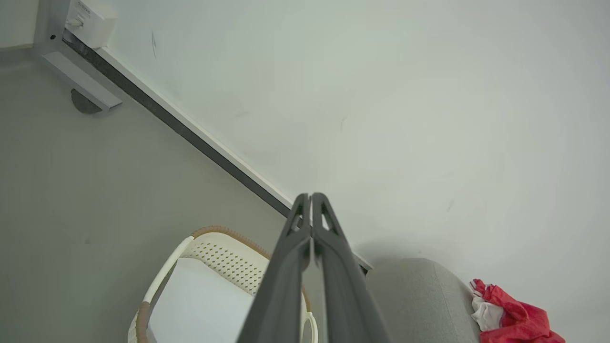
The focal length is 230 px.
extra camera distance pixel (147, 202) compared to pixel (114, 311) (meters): 0.14
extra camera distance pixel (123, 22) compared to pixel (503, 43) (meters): 0.07
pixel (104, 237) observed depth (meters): 0.43
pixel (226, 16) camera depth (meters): 0.51
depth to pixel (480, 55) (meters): 0.49
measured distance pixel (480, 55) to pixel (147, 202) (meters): 0.80
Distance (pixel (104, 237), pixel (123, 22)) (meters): 0.51
